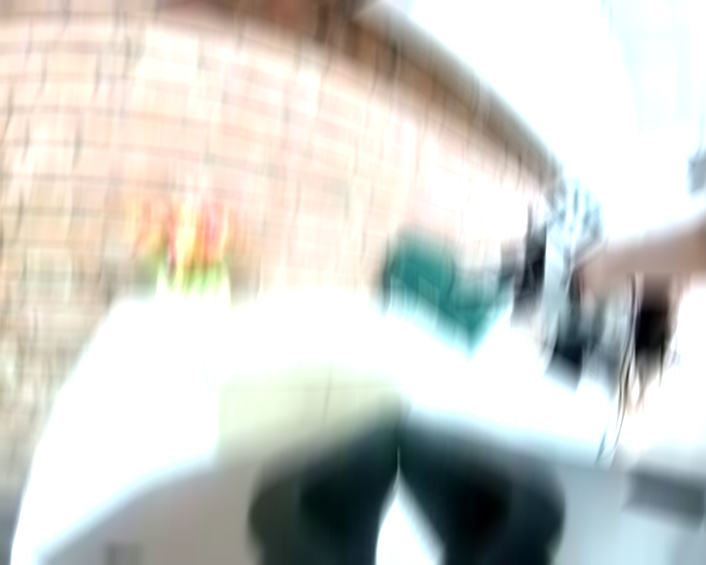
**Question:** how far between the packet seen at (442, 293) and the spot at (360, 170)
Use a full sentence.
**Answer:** The distance from the packet seen at (442, 293) to the spot at (360, 170) is 0.404 m.

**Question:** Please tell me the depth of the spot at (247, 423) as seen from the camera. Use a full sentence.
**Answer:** In camera coordinates, the spot at (247, 423) has a depth of 0.203 m.

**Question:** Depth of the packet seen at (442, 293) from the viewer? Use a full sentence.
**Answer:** Seen from the camera, the packet seen at (442, 293) lies at a depth of 0.303 m.

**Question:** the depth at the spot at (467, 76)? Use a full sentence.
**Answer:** The spot at (467, 76) is at a depth of 0.547 m.

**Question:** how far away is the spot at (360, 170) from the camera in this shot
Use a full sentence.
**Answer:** The camera is separated from the spot at (360, 170) by 0.582 m.

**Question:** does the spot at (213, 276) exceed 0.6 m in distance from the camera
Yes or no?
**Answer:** No

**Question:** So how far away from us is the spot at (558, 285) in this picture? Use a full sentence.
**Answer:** The image puts the spot at (558, 285) at a depth of 0.221 m.

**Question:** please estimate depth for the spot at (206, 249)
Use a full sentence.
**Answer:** From the lens, the spot at (206, 249) is about 0.346 m away.

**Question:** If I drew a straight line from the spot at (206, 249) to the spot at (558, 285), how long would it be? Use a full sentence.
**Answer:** The straight-line distance between the spot at (206, 249) and the spot at (558, 285) is 0.443 m.

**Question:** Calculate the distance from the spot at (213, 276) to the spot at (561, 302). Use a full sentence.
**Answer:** Between the spot at (213, 276) and the spot at (561, 302), the distance is 0.487 m.

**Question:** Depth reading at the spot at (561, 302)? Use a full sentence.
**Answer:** The range from the camera to the spot at (561, 302) is 0.231 m.

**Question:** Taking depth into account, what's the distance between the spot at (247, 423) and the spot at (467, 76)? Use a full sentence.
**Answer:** The direct distance between the spot at (247, 423) and the spot at (467, 76) works out to 0.859 m.

